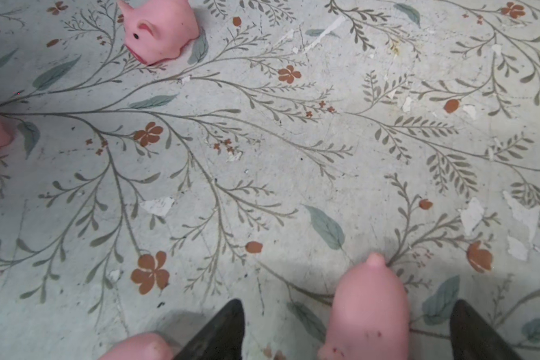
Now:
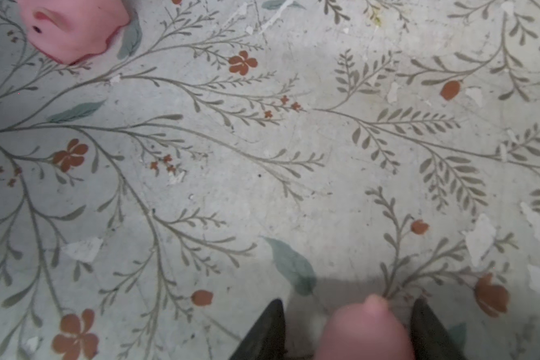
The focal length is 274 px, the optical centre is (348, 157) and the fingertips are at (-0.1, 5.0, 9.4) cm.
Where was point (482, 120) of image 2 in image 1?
[475, 129]
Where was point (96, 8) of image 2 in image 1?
[180, 24]
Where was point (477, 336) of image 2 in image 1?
[467, 285]
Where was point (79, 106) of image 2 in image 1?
[155, 97]
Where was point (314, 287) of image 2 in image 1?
[342, 243]
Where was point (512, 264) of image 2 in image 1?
[496, 235]
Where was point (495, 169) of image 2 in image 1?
[484, 166]
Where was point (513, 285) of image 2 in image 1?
[496, 250]
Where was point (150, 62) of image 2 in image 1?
[215, 68]
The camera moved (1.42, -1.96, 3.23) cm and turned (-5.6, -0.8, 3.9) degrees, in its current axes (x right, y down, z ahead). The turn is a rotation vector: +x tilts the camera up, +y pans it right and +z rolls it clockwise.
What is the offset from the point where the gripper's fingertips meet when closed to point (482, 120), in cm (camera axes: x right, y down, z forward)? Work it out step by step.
Match in image 1: (475, 129)
Lens distortion: small
Corrected for the turn = (475, 129) rotated by (5.6, 0.8, -3.9) degrees = (479, 92)
Shift in y = 92 - 120 = -28 px
Pixels from centre = 92 - 157 = -65 px
Depth = (focal length * move down - pixels from centre * move ahead) / shift = (274 * (-1.96) - (-65) * 3.23) / (-28) = (-537.04 - (-209.95)) / (-28) = -327.09 / (-28) = 11.7 cm
Right of the camera = (x - centre x) * depth / focal length = (482 - 348) * 11.7 / 274 = 5.7 cm
Down from the camera = (y - centre y) * depth / focal length = (120 - 157) * 11.7 / 274 = -1.6 cm
From the fingertips = (right, down, depth) - fingertips = (5.7, -1.6, 11.7) - (-0.1, 5.0, 9.4) = (5.8, -6.6, 2.3) cm
Between the fingers? no
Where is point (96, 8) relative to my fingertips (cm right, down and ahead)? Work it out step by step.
Match in image 1: (180, 24)
Lens distortion: small
Corrected for the turn = (180, 24) rotated by (5.6, 0.8, -3.9) degrees = (167, 3)
Shift in x = 167 - 96 = 71 px
Pixels from centre = 167 - 348 = -181 px
Depth = (focal length * move right - pixels from centre * move ahead) / shift = (274 * 1.42 - (-181) * 3.23) / 71 = (389.08 - (-584.63)) / 71 = 973.71 / 71 = 13.7 cm
Right of the camera ≈ -12.6 cm
Down from the camera ≈ -7.0 cm
From the fingertips = (right, down, depth) - fingertips = (-12.6, -7.0, 13.7) - (-0.1, 5.0, 9.4) = (-12.5, -12.0, 4.3) cm
Between the fingers? no
